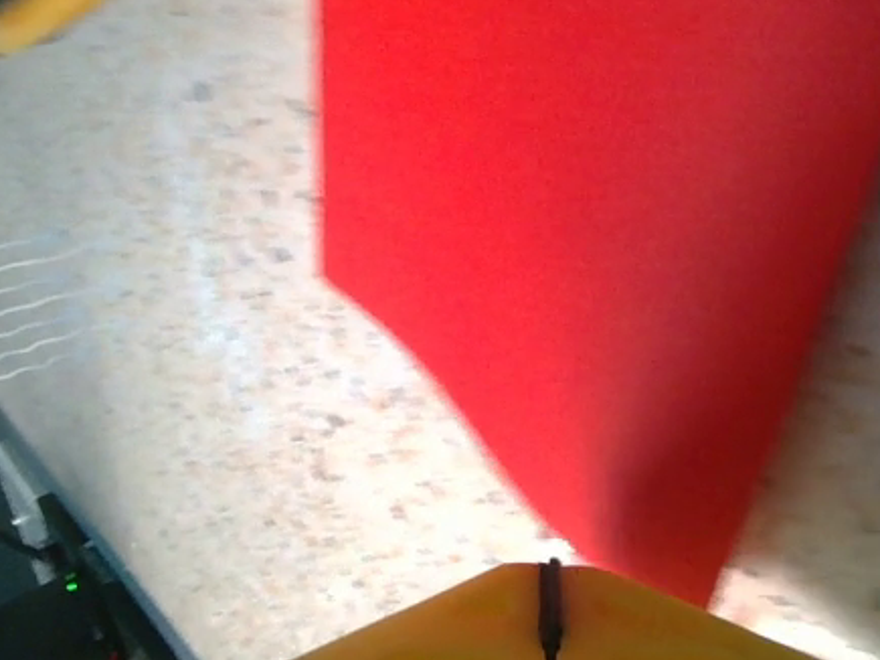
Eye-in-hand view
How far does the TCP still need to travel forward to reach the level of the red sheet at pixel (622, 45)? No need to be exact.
2 centimetres.
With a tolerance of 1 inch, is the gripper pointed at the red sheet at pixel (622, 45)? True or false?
False.
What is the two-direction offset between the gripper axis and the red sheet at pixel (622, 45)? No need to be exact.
Right: 1 centimetre and up: 6 centimetres.
